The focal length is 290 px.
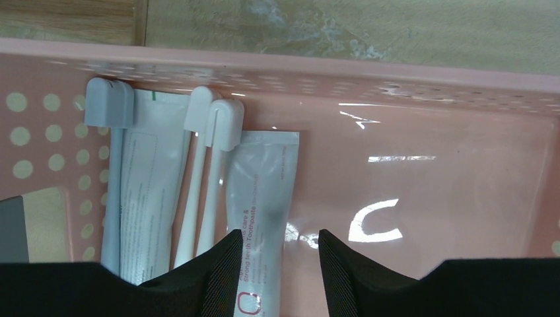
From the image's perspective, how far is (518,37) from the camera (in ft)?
0.534

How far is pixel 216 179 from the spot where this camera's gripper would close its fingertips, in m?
0.053

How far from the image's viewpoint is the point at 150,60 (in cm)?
9.8

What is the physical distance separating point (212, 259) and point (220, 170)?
81 millimetres

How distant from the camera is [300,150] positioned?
7.16 inches

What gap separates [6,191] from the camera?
0.121m

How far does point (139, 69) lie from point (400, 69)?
10.0cm

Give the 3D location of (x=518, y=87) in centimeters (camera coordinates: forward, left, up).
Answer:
(9.1, -7.5, 2.4)

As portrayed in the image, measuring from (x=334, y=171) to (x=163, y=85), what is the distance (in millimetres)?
120

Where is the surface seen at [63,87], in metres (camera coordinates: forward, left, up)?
(0.140, 0.109, 0.037)

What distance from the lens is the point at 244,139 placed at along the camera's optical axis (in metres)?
0.174

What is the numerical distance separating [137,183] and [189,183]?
0.100 feet

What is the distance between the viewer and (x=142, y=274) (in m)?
0.179

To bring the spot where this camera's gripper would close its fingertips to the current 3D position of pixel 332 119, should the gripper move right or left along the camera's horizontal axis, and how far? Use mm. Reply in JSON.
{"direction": "right", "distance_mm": 31}

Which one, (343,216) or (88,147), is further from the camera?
(343,216)

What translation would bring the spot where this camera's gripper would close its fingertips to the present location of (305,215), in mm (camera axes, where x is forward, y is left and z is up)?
(44, -16, 0)

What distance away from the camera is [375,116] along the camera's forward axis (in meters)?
0.174

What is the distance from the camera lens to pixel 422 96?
0.134 meters

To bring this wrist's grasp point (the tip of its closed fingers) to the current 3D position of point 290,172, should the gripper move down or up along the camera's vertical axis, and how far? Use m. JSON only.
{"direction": "up", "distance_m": 0.030}

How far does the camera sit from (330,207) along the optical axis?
0.617 feet

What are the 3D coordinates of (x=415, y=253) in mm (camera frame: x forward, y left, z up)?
(190, -87, -61)

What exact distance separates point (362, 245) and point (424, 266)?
4.4cm

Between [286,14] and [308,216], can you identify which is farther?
[308,216]
